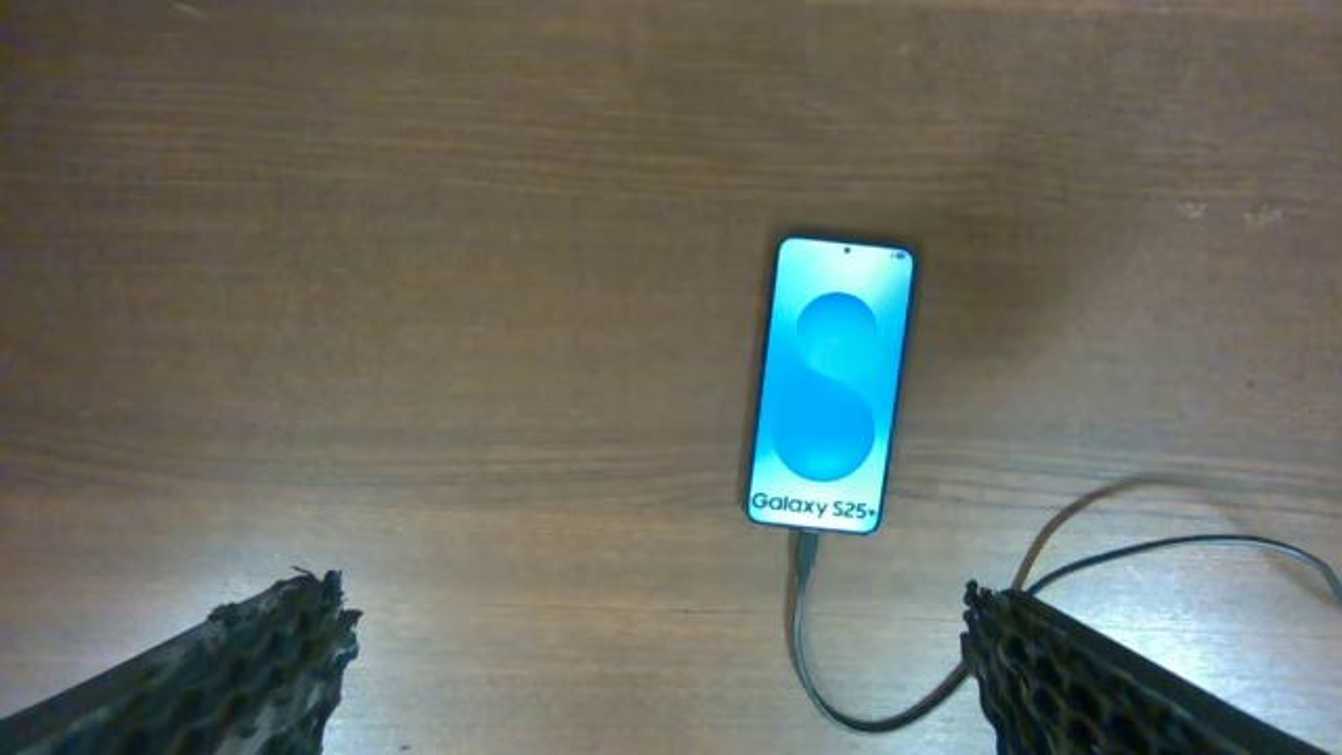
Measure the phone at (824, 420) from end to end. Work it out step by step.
Physical size ~ 15.9 cm
Opposite edges: (809, 530), (849, 241)
Size in pixels = sqrt((849 - 809)**2 + (530 - 241)**2) = 292 px
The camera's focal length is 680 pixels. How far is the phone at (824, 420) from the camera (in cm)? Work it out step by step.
Depth = focal length * physical size / size in pixels = 680 * 15.9 / 292 = 37.0 cm
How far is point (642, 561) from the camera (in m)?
0.388
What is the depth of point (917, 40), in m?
0.362
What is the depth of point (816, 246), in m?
0.364
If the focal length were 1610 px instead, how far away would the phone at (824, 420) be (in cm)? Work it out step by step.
Depth = focal length * physical size / size in pixels = 1610 * 15.9 / 292 = 87.7 cm
